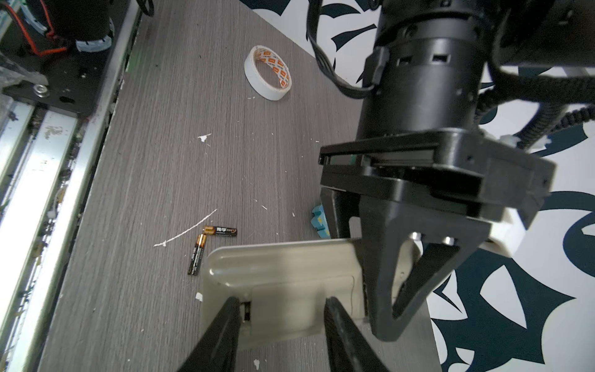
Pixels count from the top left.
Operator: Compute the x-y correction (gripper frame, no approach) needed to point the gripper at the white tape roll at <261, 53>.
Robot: Left: 1.5in / up: 4.9in
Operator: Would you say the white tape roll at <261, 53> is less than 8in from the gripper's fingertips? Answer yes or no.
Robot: No
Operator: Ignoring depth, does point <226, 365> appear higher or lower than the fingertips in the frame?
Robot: Lower
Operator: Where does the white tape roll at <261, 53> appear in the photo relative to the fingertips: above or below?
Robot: Above
